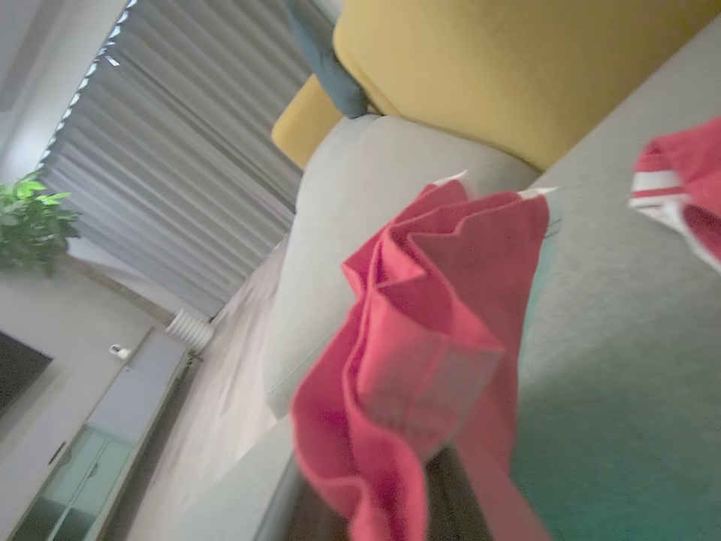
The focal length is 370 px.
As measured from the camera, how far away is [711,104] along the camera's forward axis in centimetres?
21.6

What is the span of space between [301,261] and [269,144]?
3001 mm

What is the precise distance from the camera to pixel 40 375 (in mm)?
2365

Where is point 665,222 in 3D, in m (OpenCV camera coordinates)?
(0.146, -0.024, 0.172)

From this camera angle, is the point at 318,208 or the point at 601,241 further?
the point at 318,208

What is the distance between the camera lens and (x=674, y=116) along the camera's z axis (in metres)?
0.235

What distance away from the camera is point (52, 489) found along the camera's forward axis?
174.1 cm

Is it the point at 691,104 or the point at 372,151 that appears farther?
the point at 372,151

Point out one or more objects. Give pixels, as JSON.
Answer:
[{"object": "cloth", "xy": [417, 339]}]

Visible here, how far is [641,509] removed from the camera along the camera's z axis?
0.115m

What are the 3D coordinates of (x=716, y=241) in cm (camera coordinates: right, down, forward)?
(14.2, -1.2, 14.0)

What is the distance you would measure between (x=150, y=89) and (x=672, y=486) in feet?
13.196

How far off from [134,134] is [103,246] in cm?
117.5

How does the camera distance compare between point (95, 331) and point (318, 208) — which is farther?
point (95, 331)

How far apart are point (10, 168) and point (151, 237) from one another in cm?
129.8

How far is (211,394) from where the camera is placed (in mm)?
2257

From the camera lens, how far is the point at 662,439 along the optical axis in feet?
0.406

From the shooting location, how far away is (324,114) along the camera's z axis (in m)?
2.619
